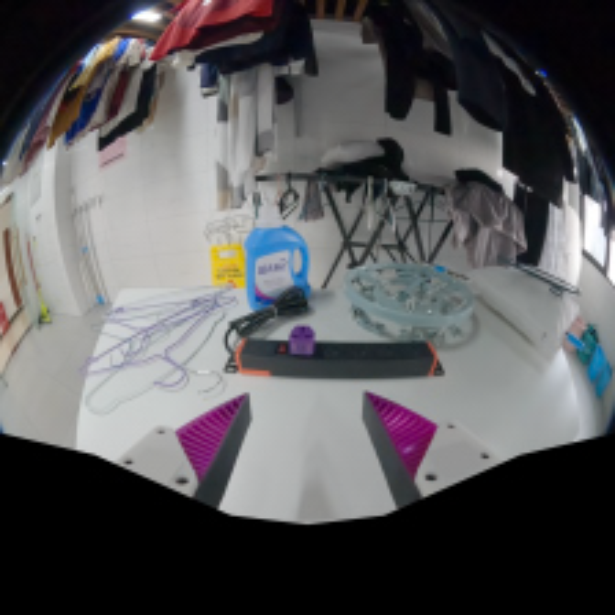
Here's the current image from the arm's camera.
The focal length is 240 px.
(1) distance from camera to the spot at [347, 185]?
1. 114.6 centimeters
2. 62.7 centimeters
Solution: 1
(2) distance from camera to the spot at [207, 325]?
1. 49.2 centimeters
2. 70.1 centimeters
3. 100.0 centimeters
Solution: 1
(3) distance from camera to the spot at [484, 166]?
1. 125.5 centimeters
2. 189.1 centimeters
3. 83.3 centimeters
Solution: 1
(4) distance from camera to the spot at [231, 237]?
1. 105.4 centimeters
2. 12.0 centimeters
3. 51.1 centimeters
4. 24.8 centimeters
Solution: 1
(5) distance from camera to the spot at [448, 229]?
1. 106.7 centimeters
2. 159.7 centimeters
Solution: 1
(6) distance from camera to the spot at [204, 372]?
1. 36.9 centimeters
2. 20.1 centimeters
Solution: 1
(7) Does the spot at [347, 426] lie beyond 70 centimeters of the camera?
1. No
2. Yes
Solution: 1
